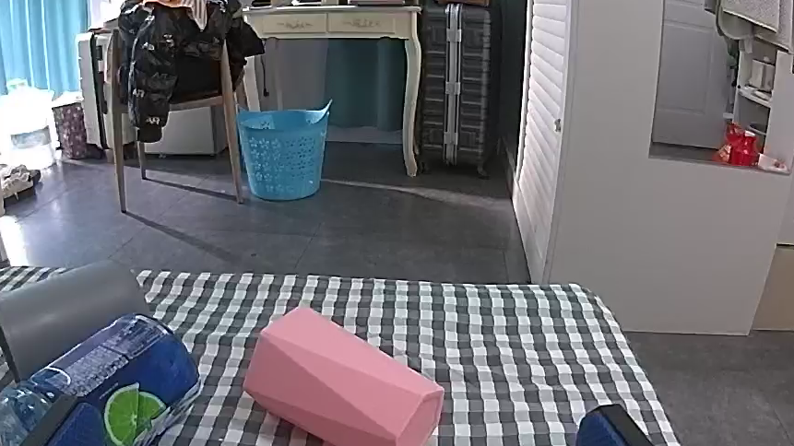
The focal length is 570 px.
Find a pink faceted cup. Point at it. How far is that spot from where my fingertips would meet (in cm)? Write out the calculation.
Where the fingertips would meet: at (347, 395), depth ≈ 12.9 cm
Pink faceted cup: at (343, 397), depth ≈ 28.1 cm
Ahead = object depth - fingertip depth = 28.1 - 12.9 = 15.2 cm
Right of the fingertips ≈ -0.1 cm
Down from the fingertips ≈ 4.4 cm
Total distance = sqrt(ahead^2 + right^2 + down^2) = sqrt(15.2^2 + (-0.1)^2 + 4.4^2) = 15.8 cm
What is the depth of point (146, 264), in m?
1.660
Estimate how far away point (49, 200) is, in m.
2.197
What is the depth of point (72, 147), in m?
2.747
